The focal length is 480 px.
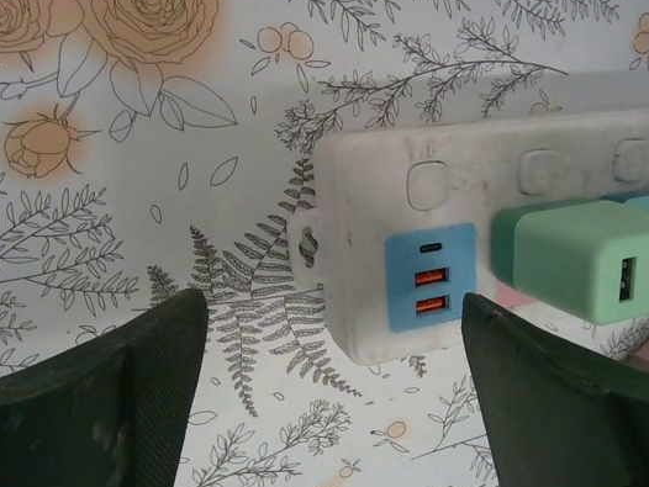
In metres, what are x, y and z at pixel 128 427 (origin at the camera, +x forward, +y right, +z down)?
(0.094, -0.038, 0.036)

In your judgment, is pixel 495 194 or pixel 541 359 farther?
pixel 495 194

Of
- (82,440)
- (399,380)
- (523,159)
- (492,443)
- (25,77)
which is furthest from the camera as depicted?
(399,380)

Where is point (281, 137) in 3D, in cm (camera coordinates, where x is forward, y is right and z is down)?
(16.8, -1.5, -3.7)

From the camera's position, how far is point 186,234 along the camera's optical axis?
0.545 ft

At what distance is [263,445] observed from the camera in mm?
193

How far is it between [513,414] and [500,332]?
18 mm

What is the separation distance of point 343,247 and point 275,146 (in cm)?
4.5

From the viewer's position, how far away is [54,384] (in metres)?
0.077

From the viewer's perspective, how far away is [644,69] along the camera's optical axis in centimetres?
20.6

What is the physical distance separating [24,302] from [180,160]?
0.068 meters

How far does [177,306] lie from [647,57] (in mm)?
218

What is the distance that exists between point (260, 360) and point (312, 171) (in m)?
0.074

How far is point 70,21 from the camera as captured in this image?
0.143m

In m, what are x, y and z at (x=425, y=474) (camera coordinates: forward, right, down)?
(0.220, 0.046, 0.106)

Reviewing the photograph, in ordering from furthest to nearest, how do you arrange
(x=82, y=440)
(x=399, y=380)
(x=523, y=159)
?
(x=399, y=380) → (x=523, y=159) → (x=82, y=440)

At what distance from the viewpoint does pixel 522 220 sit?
0.488ft

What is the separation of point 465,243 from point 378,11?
0.087 meters

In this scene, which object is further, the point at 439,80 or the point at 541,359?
the point at 439,80

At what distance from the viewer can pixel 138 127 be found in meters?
0.154

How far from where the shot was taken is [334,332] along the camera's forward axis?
6.74 inches

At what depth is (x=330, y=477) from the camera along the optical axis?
206 mm

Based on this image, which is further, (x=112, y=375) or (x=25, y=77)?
(x=25, y=77)
